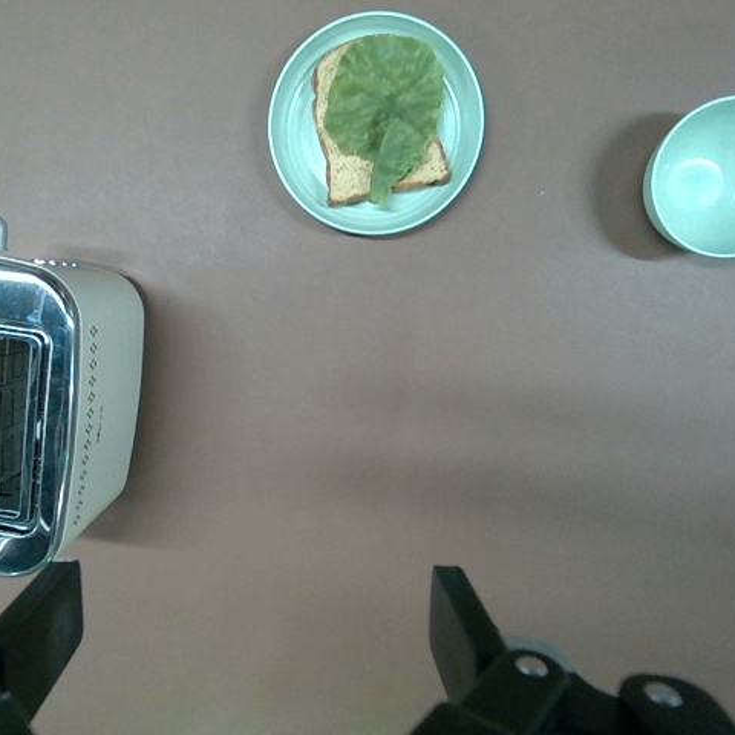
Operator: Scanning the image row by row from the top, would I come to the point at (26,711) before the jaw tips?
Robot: No.
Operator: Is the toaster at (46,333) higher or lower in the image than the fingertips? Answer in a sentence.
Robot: In the image, the toaster at (46,333) appears higher than the fingertips.
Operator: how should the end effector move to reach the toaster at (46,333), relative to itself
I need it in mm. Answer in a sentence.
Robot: 174 mm to the left, 68 mm up and 282 mm forward to get there.
